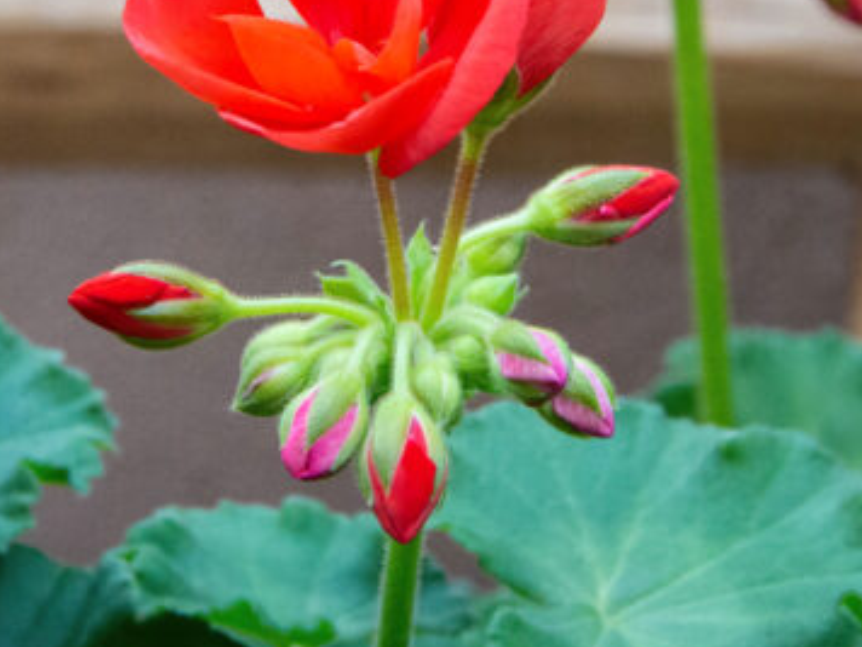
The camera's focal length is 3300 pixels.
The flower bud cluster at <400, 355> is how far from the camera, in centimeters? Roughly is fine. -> Looks like 36 cm.
